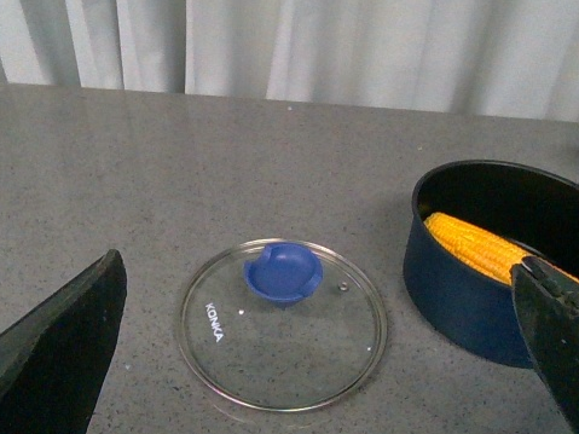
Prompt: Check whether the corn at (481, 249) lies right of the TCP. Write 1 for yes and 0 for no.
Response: 1

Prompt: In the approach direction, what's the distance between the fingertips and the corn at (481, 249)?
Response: 21.4cm

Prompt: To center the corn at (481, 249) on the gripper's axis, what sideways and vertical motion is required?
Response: right 15.6cm, down 17.1cm

